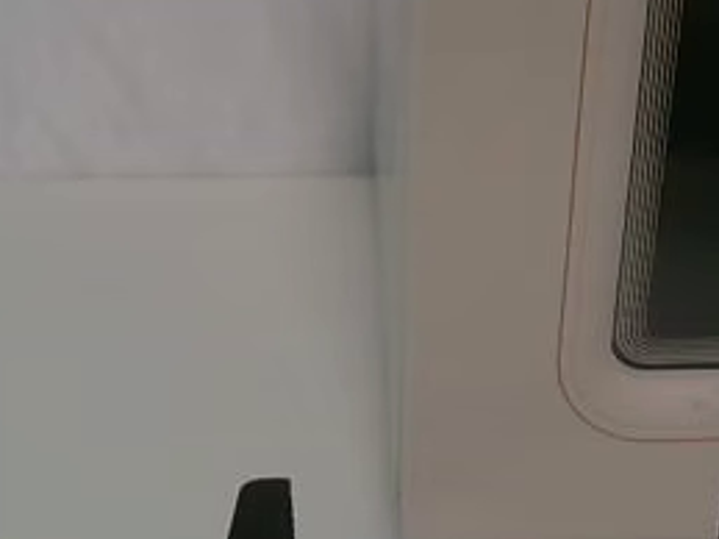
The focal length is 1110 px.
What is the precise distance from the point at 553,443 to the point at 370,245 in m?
0.224

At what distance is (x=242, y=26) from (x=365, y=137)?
0.084 metres

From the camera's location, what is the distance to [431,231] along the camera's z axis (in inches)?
10.57

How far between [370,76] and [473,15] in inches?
12.26

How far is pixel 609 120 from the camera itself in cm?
25.4

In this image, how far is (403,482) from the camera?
31.1 cm

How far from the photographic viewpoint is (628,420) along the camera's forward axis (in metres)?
0.297

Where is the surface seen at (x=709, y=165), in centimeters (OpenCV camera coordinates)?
(8.6, -2.5, 26.4)

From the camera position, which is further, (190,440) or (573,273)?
(190,440)

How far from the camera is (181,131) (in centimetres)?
55.9

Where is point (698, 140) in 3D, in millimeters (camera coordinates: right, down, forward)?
(82, -31, 260)

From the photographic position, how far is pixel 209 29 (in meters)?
0.532

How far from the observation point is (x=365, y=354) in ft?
1.437

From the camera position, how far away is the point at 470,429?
30.0 cm

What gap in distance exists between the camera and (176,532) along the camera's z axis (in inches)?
14.08

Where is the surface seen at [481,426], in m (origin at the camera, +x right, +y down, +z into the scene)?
(0.033, 0.041, 0.299)

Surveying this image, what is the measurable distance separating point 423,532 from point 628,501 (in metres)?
0.058

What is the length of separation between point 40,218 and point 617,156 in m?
0.340

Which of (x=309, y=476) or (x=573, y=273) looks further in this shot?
(x=309, y=476)

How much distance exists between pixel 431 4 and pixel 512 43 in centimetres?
2.0

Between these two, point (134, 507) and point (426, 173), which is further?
point (134, 507)
